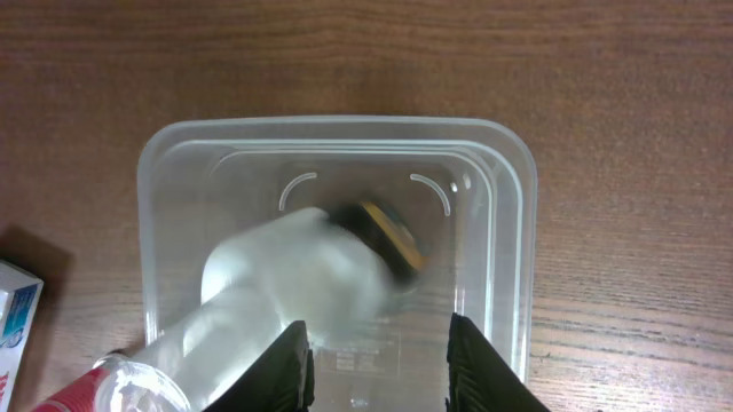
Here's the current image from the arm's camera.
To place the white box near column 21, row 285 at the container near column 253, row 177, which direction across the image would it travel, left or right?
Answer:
Right
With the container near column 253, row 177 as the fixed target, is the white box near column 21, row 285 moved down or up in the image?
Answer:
Up
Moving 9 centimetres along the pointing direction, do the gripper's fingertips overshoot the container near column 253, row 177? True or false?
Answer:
False
